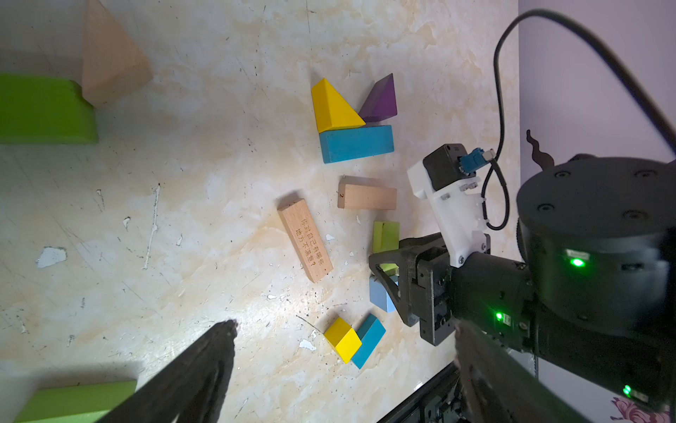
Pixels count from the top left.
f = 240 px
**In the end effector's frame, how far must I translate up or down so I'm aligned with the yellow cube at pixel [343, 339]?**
Move 0.136 m down.

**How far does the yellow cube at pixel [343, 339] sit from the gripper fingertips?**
0.164 m, roughly.

